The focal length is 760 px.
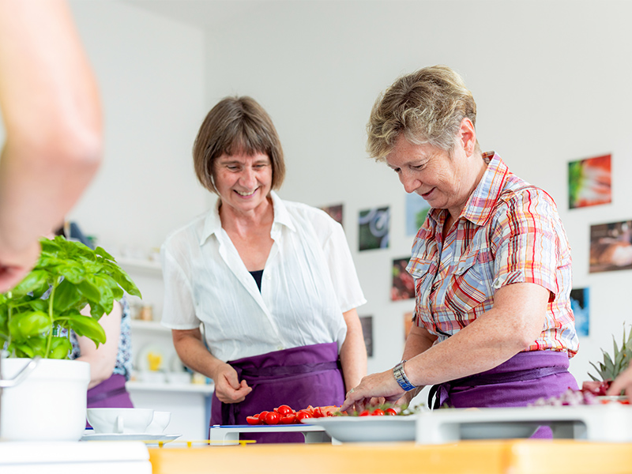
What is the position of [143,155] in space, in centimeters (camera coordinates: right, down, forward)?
(-113, -53, 497)

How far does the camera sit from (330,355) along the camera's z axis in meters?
2.20

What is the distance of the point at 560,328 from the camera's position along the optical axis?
1582mm

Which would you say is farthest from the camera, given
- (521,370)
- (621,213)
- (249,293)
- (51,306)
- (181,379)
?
(181,379)

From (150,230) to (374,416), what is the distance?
4.12 meters

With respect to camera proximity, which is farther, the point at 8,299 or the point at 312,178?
the point at 312,178

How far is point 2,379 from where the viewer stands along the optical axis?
36.4 inches

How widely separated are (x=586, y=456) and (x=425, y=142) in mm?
1060

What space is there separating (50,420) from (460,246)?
102 cm

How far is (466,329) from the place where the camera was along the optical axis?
4.72ft

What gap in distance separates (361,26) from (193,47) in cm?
145

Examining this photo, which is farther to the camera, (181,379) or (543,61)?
(181,379)

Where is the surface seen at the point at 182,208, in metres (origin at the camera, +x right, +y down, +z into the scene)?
(-0.91, -0.19, 5.17)

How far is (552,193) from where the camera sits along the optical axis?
357 centimetres

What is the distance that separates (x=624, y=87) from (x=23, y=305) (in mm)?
3020

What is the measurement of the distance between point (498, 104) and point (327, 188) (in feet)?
3.86

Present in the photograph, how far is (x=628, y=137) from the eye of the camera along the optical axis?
3.33 meters

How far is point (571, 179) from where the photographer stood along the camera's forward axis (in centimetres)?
348

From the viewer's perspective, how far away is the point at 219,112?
88.4 inches

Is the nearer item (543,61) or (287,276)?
(287,276)

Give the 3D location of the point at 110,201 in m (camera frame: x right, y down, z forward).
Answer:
(-1.28, -0.22, 4.73)

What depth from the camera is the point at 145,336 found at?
188 inches

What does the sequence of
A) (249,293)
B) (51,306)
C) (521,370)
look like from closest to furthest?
(51,306)
(521,370)
(249,293)
